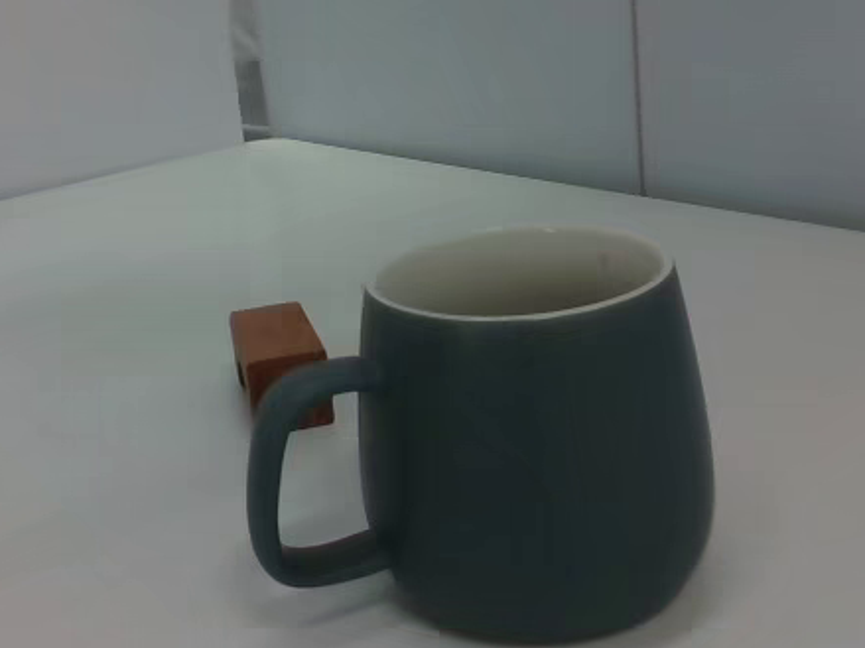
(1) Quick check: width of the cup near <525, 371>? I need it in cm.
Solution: 11.3 centimetres.
